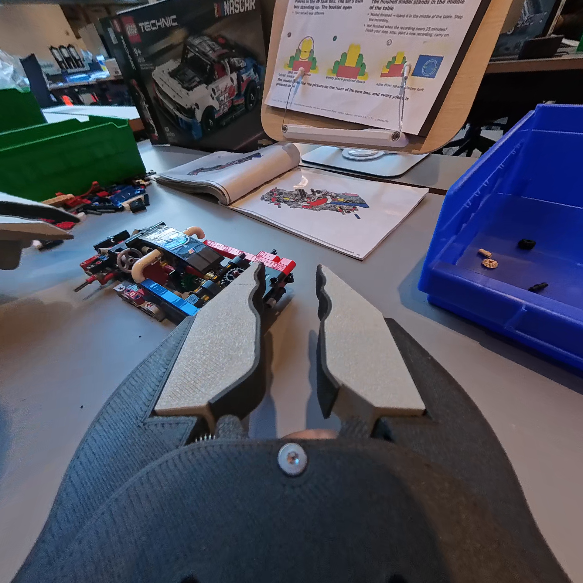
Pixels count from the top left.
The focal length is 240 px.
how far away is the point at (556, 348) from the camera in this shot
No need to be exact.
15 cm

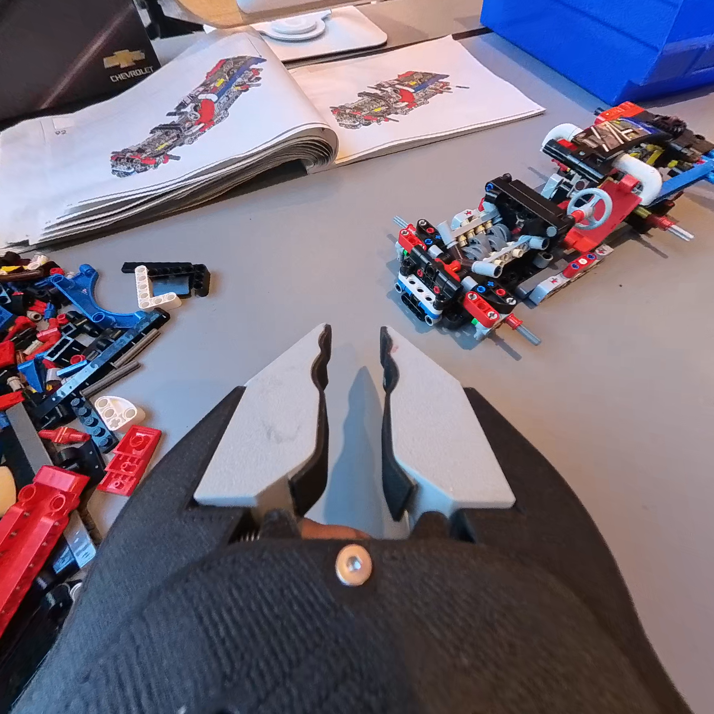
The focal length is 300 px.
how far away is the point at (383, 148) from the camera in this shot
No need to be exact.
28 cm

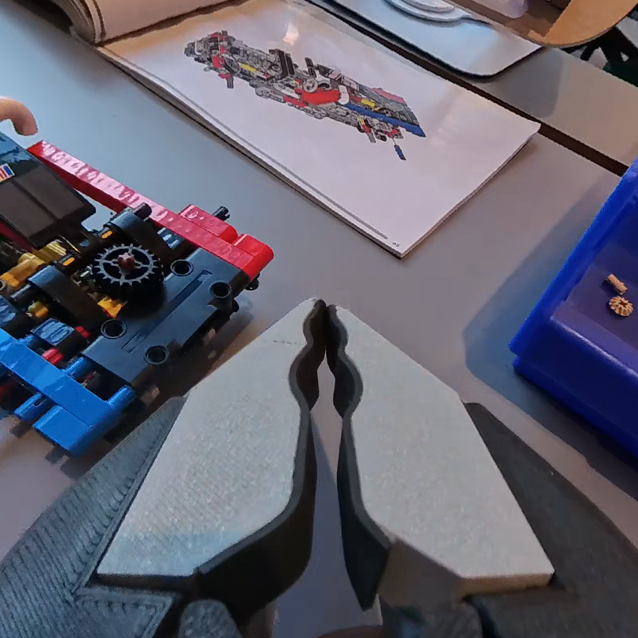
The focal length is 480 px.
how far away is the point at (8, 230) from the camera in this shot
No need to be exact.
16 cm

